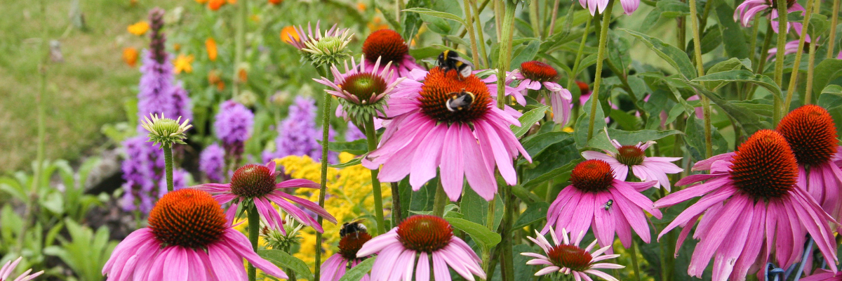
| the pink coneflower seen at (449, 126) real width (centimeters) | 6.9 |
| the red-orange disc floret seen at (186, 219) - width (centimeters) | 3.8 |
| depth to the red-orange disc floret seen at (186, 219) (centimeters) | 41.1 |
